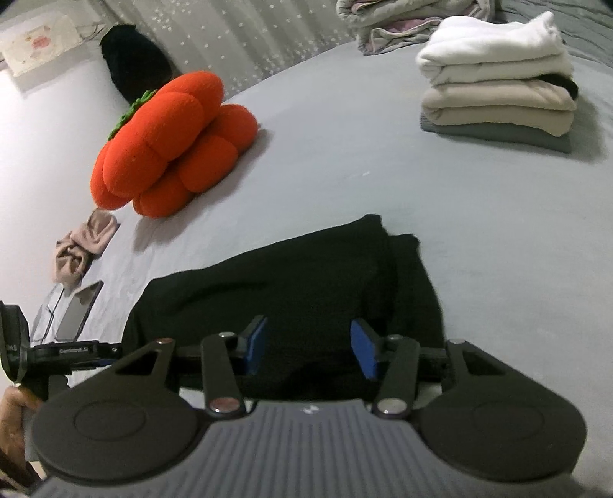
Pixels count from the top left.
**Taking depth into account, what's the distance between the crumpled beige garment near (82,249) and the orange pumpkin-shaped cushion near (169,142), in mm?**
about 595 millimetres

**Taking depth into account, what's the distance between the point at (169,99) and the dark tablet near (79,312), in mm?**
about 553 millimetres

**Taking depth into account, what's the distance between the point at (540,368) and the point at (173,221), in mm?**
about 622 millimetres

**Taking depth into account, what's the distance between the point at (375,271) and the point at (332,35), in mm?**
about 2357 millimetres

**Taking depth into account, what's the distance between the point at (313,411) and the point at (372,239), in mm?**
about 175 millimetres

